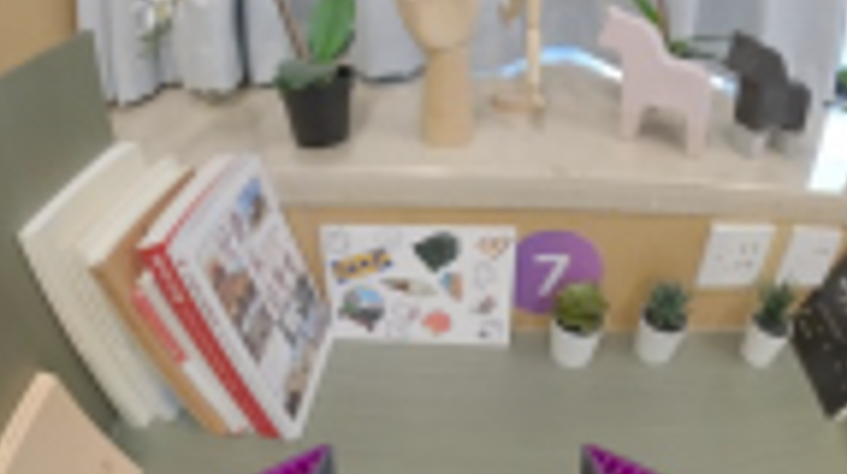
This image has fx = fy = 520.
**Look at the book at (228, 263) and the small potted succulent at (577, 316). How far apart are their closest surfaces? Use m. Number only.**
0.256

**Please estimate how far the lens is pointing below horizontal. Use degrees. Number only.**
34

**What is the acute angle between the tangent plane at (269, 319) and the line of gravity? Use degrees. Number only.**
13

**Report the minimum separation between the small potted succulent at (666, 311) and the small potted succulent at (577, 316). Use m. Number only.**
0.043

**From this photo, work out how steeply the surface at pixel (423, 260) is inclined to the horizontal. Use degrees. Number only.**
81

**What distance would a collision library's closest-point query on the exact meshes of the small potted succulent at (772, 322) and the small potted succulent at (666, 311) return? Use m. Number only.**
0.076

